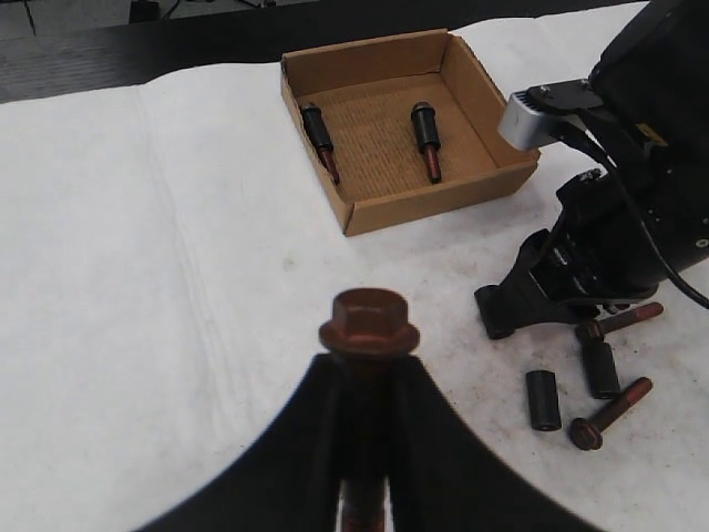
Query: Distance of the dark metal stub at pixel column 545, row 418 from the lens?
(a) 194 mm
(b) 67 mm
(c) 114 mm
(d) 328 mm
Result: d
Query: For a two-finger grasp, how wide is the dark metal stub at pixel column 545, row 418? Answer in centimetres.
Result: 1.7 cm
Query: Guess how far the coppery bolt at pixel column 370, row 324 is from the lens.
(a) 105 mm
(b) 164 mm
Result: a
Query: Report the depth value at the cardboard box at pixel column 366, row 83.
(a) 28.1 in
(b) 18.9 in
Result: b
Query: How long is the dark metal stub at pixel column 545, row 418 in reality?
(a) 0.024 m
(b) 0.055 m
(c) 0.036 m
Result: c
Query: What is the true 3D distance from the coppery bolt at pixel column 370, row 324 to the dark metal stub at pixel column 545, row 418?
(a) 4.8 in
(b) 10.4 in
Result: b
